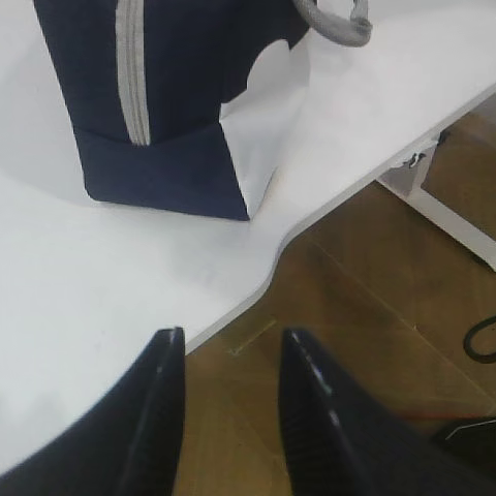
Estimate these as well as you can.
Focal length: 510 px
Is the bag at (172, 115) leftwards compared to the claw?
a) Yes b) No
a
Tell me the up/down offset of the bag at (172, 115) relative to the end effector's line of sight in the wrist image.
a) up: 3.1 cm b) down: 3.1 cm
a
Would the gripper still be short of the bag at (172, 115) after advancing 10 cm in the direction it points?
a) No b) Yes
b
